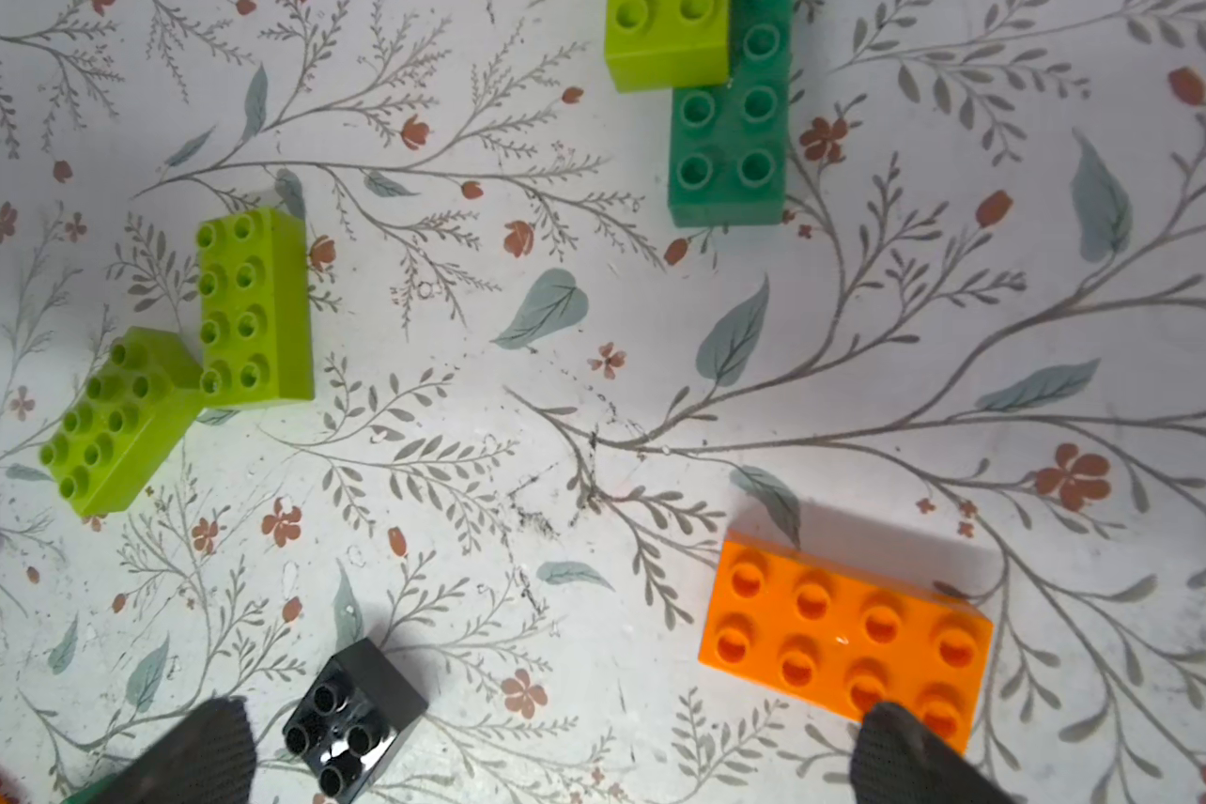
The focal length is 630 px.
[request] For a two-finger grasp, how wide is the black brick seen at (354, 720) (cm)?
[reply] 3.3
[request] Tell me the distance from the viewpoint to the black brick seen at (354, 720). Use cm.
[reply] 20.1
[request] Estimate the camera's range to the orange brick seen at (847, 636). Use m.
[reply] 0.160
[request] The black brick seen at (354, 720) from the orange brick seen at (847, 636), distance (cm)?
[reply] 14.9
